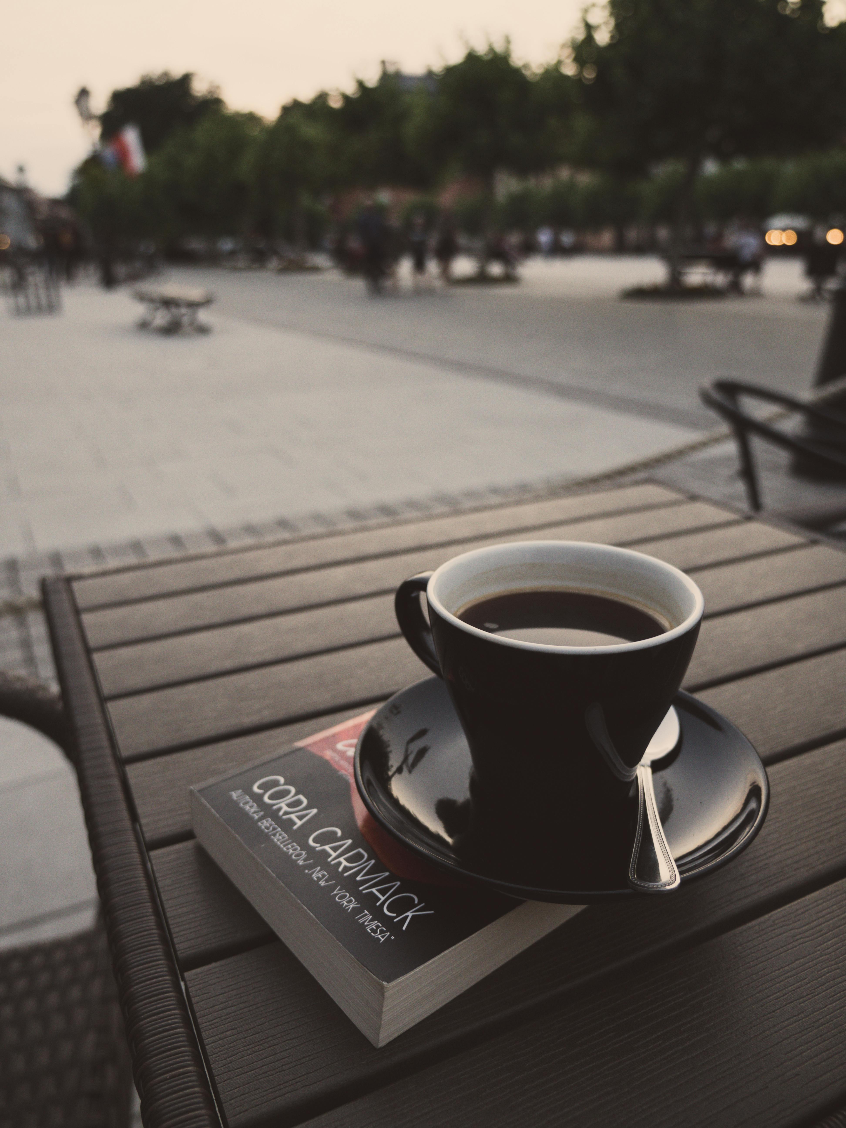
nearer item, the black saucer at pixel (440,800) vs the gray table slat at pixel (362,579): The black saucer
the black ceramic cup at pixel (554,696) depth estimate: 39.5 centimeters
est. distance the metal teaspoon at pixel (649,820) to the black ceramic cup at pixel (554,696): 5.7 centimeters
lens-to-white cup rim at pixel (575,561) distance: 46.2 centimeters
the book cover at pixel (356,888) z-depth: 41.4 centimeters
3D dist the white cup rim at pixel (575,561) to pixel (751,886): 13.2 centimeters
